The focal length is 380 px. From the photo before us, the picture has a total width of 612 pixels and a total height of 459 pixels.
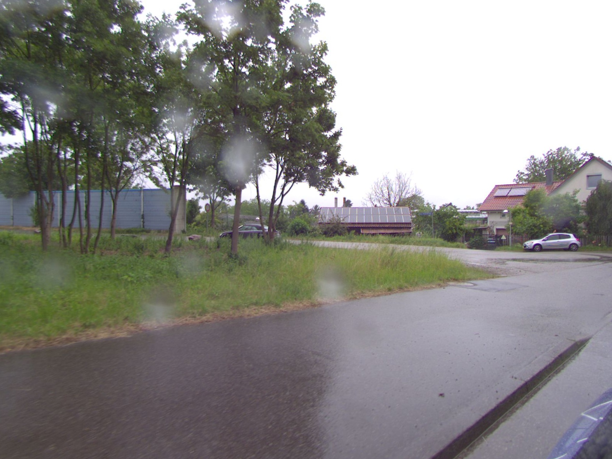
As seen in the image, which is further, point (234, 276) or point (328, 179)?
point (328, 179)

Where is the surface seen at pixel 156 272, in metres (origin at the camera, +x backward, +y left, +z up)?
(-8.29, 3.29, -0.92)

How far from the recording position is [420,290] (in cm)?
849

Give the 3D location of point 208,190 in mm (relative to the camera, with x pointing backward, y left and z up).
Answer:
(-34560, 8897, 3395)

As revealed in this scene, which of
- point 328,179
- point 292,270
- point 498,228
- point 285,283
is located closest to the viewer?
point 285,283

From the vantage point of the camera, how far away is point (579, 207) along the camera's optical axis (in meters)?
36.5

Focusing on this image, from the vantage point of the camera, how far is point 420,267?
11.4 meters

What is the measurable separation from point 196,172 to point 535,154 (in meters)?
73.5

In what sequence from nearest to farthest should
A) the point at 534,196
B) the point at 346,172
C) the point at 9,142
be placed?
the point at 9,142
the point at 346,172
the point at 534,196

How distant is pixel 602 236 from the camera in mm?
34580

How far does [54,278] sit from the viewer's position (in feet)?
19.8

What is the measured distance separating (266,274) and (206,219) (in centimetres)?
3779

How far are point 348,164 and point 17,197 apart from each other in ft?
140

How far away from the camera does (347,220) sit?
4248cm

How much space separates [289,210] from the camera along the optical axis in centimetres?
4252

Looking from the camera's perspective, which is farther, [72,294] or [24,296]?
[72,294]

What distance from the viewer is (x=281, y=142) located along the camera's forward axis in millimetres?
11401

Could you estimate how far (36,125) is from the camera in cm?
1155

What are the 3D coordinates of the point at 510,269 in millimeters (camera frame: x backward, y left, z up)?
(-14086, -7257, -1379)

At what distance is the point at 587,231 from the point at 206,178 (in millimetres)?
33551

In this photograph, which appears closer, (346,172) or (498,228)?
(346,172)

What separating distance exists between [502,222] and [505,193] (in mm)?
3764

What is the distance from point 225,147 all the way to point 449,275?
25.1ft
